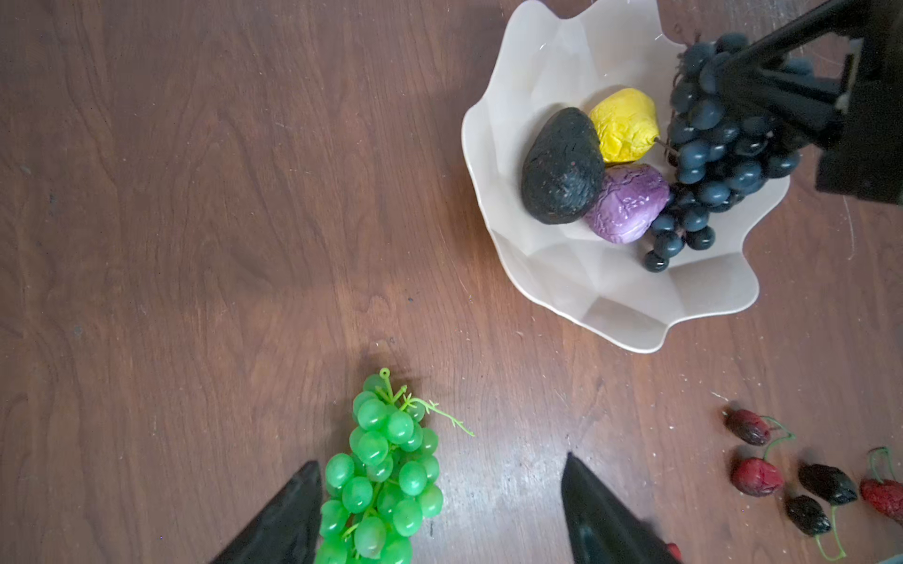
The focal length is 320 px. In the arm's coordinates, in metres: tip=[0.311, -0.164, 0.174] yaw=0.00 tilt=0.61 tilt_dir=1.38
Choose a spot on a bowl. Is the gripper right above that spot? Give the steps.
Bowl: pixel (566, 61)
Going straight down, the gripper lands at: (413, 387)
Offset right in the image ≈ 0.121 m
Offset up in the image ≈ 0.250 m
Image right, in the arm's axes = (cos(yaw), sin(yaw)) = (cos(0.00), sin(0.00)) = (1.000, 0.000)
Image up, in the arm's axes = (-sin(yaw), cos(yaw)) = (0.000, 1.000)
Move = offset right × image right + offset up × image up = 0.121 × (1.000, 0.000) + 0.250 × (0.000, 1.000) = (0.121, 0.250) m
Goal = tip + move = (0.311, -0.164) + (0.121, 0.250) = (0.432, 0.086) m
Distance to move = √(0.121² + 0.250²) = 0.278 m
Lined up (within 0.02 m)? 0.278 ≥ 0.02, so no
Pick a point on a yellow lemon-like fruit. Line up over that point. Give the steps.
Yellow lemon-like fruit: pixel (625, 122)
Going straight down, the gripper lands at: (413, 387)
Offset right in the image ≈ 0.158 m
Offset up in the image ≈ 0.191 m
Image right, in the arm's axes = (cos(yaw), sin(yaw)) = (cos(0.00), sin(0.00)) = (1.000, 0.000)
Image up, in the arm's axes = (-sin(yaw), cos(yaw)) = (0.000, 1.000)
Move = offset right × image right + offset up × image up = 0.158 × (1.000, 0.000) + 0.191 × (0.000, 1.000) = (0.158, 0.191) m
Goal = tip + move = (0.311, -0.164) + (0.158, 0.191) = (0.469, 0.027) m
Distance to move = √(0.158² + 0.191²) = 0.248 m
Lined up before the move (within 0.02 m)? 0.248 ≥ 0.02, so no
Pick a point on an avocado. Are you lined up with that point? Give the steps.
Avocado: pixel (562, 165)
Going straight down, the gripper lands at: (413, 387)
Offset right in the image ≈ 0.102 m
Offset up in the image ≈ 0.152 m
Image right, in the arm's axes = (cos(yaw), sin(yaw)) = (cos(0.00), sin(0.00)) = (1.000, 0.000)
Image up, in the arm's axes = (-sin(yaw), cos(yaw)) = (0.000, 1.000)
Move = offset right × image right + offset up × image up = 0.102 × (1.000, 0.000) + 0.152 × (0.000, 1.000) = (0.102, 0.152) m
Goal = tip + move = (0.311, -0.164) + (0.102, 0.152) = (0.413, -0.012) m
Distance to move = √(0.102² + 0.152²) = 0.183 m
Lined up (within 0.02 m)? 0.183 ≥ 0.02, so no
